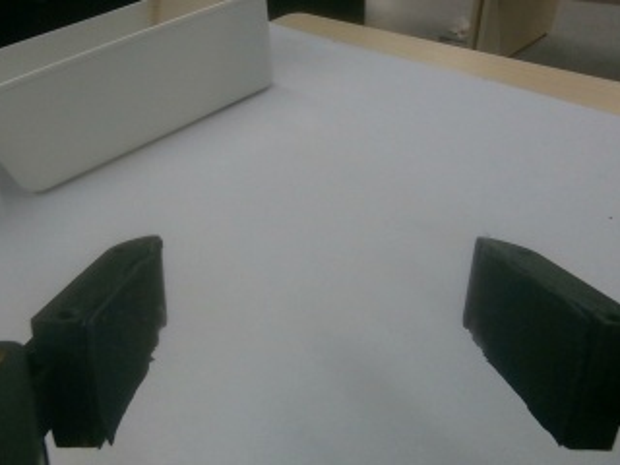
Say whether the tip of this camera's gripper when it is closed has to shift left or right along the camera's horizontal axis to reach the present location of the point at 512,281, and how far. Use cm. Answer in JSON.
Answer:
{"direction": "right", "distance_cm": 3.8}

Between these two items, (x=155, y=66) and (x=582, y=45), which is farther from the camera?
(x=582, y=45)

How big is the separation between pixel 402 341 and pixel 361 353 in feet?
0.071

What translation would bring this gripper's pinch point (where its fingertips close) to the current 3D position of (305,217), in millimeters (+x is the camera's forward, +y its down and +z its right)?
(178, -17, -4)

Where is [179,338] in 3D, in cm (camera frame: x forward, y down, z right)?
(23.0, 5.9, -7.3)

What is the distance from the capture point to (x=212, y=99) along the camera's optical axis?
0.399m

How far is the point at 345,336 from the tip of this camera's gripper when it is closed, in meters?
0.122

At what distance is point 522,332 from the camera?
0.082 metres

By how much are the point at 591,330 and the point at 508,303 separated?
0.018m

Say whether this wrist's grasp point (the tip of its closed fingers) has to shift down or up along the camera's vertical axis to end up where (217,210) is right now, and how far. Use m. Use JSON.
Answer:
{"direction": "up", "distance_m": 0.023}

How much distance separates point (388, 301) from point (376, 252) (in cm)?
3.7

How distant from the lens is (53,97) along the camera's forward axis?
30.8cm

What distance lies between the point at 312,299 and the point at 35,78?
10.18 inches

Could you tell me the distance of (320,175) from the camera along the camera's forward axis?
1.062 ft

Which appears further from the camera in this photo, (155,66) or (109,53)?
(155,66)

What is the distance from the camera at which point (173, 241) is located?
0.287 m

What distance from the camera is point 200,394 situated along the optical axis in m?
0.206

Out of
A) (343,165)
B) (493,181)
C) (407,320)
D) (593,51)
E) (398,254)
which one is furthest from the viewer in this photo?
(593,51)

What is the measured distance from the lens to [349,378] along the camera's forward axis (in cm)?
20.6

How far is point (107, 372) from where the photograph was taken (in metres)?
0.067

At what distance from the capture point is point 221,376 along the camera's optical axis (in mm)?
212

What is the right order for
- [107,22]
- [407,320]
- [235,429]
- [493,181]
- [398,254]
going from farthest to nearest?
[107,22] → [493,181] → [398,254] → [407,320] → [235,429]

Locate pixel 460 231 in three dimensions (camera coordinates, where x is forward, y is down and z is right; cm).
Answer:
(26.9, -0.1, 9.2)

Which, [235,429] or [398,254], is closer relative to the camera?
[235,429]

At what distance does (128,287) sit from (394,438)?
152mm

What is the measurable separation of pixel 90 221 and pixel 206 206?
9.2 cm

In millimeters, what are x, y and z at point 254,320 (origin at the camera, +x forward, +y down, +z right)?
(235, 49, -31)
